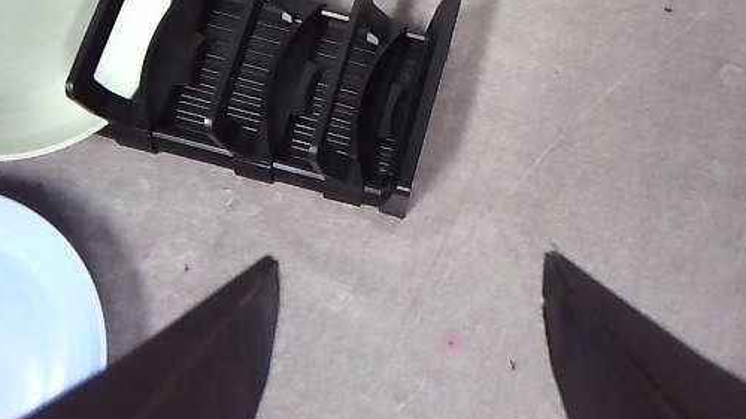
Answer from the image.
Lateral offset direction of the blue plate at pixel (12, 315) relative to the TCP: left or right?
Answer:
left
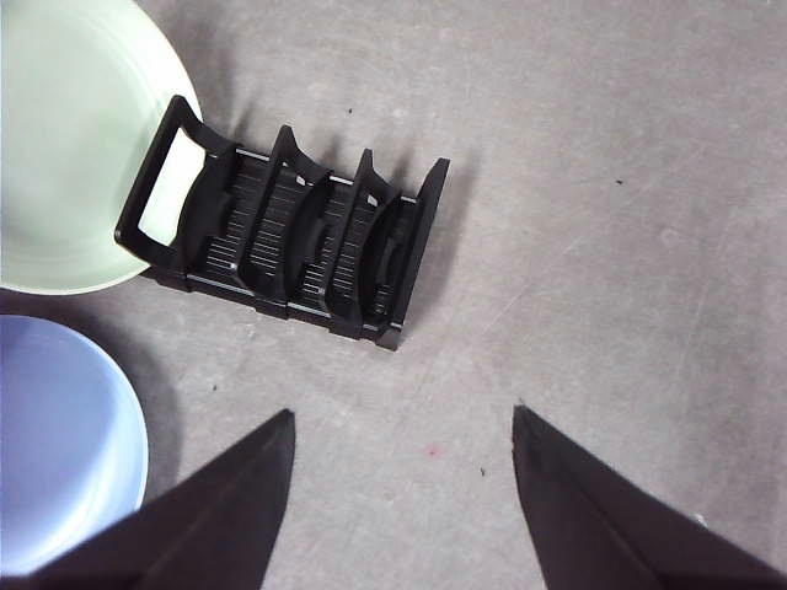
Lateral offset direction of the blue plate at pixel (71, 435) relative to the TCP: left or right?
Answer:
left
